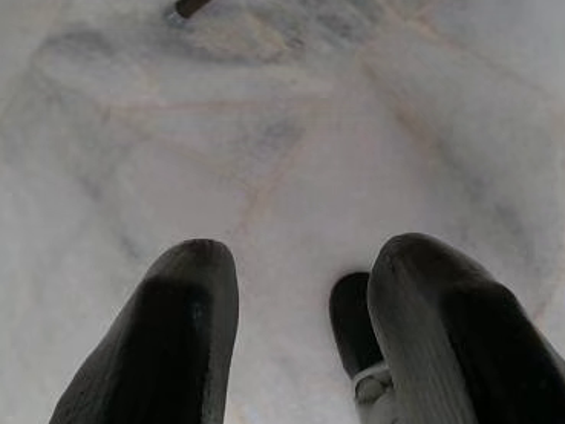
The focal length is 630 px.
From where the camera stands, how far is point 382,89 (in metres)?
0.685

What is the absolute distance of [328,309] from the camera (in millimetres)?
670

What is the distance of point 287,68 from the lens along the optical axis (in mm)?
697

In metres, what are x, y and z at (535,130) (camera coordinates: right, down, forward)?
(0.268, -0.086, 0.668)

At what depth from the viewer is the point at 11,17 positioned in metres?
0.745

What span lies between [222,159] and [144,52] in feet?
0.518

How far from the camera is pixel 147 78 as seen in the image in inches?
28.06

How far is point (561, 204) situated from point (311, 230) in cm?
26.2

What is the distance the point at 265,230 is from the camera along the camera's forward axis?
2.242ft

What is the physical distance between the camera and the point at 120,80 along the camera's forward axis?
0.716 m

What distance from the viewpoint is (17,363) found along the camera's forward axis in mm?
693

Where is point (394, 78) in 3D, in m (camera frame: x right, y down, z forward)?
(0.122, -0.145, 0.686)

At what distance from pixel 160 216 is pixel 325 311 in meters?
0.211

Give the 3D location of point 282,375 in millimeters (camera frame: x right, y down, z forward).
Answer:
(0, 177, 667)

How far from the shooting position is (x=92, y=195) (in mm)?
706

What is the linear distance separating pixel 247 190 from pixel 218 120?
0.087 meters

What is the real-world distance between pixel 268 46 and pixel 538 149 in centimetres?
31.2

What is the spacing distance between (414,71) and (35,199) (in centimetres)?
45.2
